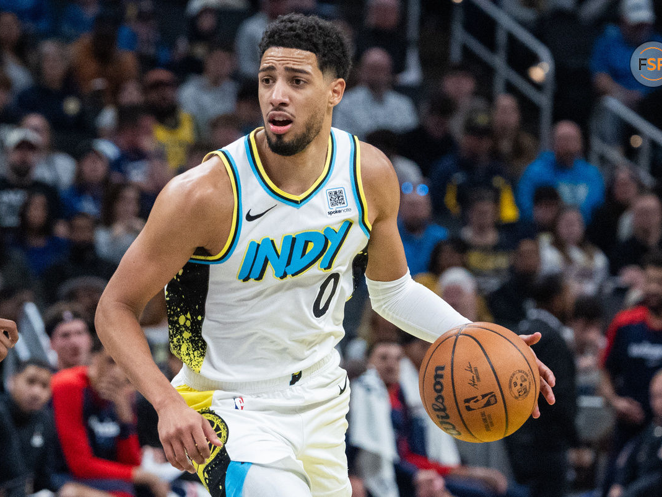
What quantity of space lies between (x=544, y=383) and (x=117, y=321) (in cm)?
195

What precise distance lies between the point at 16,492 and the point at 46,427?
65 cm

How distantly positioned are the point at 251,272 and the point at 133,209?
9802 mm

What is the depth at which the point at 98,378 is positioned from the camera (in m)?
13.0

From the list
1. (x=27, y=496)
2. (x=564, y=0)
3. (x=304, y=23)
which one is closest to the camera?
(x=304, y=23)

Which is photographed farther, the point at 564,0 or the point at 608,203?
the point at 564,0

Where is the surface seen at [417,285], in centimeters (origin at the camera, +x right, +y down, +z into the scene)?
(37, 16, 828)

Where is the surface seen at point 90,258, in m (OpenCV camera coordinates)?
(-2.02, 0.09, 16.24)

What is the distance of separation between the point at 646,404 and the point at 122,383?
15.5 feet

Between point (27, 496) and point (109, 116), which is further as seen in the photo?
point (109, 116)

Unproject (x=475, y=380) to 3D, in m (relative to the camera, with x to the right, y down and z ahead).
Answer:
(0.56, 0.51, 7.53)

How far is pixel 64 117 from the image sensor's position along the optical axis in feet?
66.6

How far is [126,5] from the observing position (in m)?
24.0

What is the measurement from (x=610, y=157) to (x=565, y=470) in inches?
360

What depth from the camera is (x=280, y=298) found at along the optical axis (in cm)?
719

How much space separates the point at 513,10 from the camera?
25.8 meters

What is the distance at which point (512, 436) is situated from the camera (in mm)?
14924

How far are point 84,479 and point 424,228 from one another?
6502mm

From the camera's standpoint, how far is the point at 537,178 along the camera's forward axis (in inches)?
778

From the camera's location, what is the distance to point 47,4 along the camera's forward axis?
901 inches

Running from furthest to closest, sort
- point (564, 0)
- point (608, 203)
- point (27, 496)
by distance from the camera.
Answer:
1. point (564, 0)
2. point (608, 203)
3. point (27, 496)

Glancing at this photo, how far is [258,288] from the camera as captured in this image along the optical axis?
7107mm

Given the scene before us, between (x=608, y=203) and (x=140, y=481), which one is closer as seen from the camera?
(x=140, y=481)
